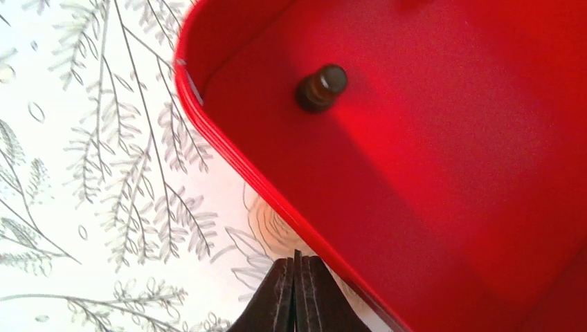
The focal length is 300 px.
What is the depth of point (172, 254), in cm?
11.6
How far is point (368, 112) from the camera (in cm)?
12.5
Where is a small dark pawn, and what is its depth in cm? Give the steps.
Position in the image: (322, 86)
Edges: (301, 108), (342, 67)
Size in the image = sqrt((342 - 301)^2 + (108 - 67)^2) = 58 px
Actual size ≈ 2.1 cm
Distance = focal length * actual size / size in the image = 300 * 2.1 / 58 = 10.9 cm
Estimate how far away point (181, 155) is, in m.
0.117
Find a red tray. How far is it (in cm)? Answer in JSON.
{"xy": [424, 180], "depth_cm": 13.0}
